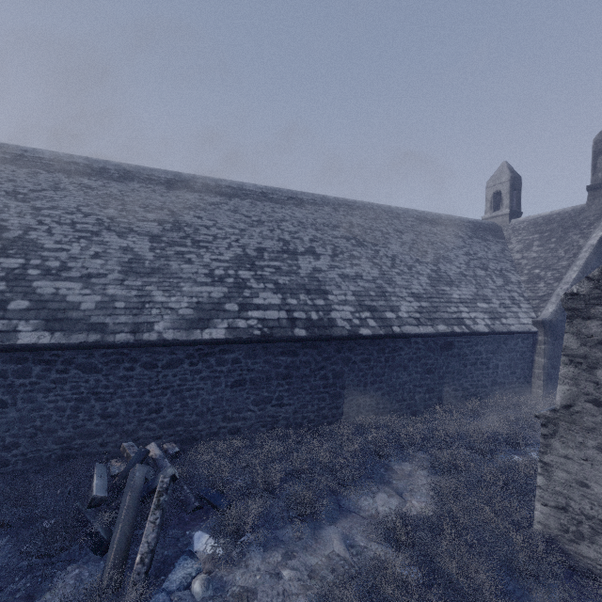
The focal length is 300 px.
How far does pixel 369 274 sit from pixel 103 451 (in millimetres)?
9246

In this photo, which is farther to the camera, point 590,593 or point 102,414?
point 102,414

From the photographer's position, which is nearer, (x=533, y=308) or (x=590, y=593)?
(x=590, y=593)

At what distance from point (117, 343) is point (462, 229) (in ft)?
59.1

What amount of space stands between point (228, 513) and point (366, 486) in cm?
273

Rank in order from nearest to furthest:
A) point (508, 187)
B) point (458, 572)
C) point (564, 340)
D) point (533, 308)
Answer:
1. point (458, 572)
2. point (564, 340)
3. point (533, 308)
4. point (508, 187)

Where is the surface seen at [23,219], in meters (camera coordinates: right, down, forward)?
(-7.77, -2.27, 8.41)

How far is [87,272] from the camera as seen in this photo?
25.0 feet

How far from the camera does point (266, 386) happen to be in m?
7.86

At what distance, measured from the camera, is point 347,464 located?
6.60 meters

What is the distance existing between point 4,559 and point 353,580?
499 centimetres

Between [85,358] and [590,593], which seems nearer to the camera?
[590,593]

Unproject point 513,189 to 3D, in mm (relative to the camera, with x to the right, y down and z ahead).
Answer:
(13708, -7204, 19453)

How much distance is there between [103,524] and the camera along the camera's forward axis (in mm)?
4844

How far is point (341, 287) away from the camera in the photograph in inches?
396

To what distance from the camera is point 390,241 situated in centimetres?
1372

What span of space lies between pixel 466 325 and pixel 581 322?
20.6 ft

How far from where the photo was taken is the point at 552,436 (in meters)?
4.64

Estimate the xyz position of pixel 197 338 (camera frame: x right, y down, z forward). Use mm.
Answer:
(-2425, 867, 7023)

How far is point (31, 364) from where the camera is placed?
6047mm

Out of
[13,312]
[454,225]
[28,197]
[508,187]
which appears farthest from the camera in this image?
[508,187]

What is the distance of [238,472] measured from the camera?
20.2 ft

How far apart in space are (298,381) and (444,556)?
4719 millimetres
